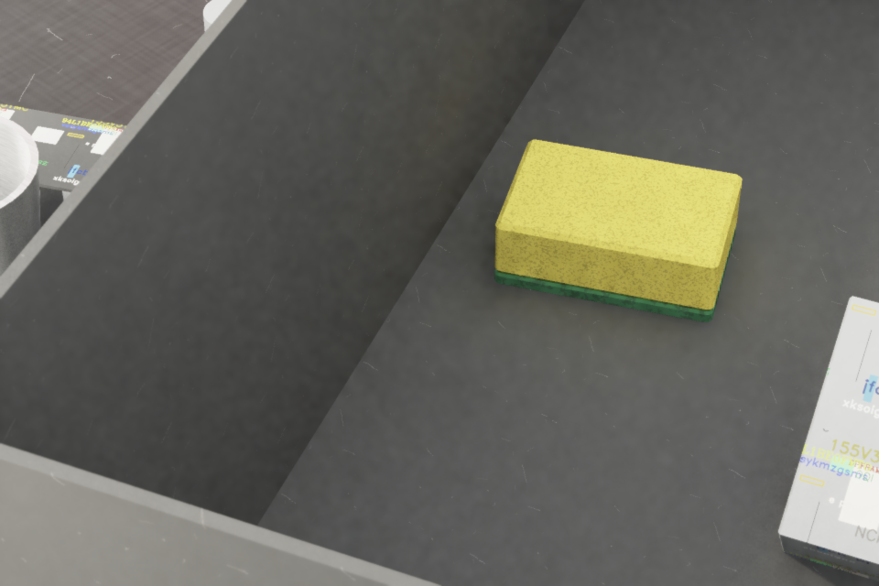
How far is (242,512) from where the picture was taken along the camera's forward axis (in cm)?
74.7

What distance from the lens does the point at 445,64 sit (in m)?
0.830

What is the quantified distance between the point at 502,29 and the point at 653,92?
9.7 centimetres

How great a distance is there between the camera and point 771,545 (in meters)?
0.758

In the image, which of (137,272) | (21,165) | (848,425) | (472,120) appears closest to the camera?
(137,272)

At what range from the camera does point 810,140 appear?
92.7cm

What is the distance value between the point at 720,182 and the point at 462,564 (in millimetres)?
206

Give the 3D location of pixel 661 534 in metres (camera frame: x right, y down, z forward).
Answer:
(0.081, 0.088, 0.762)

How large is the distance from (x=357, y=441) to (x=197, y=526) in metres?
0.314

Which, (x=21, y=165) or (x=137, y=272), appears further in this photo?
(x=21, y=165)

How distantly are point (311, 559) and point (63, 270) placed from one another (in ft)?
0.444

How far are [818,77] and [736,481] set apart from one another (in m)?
0.255

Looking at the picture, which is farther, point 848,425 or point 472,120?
point 472,120

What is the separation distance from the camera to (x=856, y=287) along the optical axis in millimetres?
858

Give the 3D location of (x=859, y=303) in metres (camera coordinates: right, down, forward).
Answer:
(0.149, 0.004, 0.741)

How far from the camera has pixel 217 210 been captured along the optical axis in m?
0.654

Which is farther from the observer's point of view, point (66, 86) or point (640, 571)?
point (66, 86)

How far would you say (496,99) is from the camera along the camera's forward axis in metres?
0.910

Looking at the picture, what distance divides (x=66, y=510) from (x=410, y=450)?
303 millimetres

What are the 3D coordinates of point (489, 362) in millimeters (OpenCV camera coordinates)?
(20, 27, 827)

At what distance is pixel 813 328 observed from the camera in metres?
0.840

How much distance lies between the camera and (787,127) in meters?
0.934

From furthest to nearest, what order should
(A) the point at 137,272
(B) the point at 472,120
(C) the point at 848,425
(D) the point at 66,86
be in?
1. (D) the point at 66,86
2. (B) the point at 472,120
3. (C) the point at 848,425
4. (A) the point at 137,272
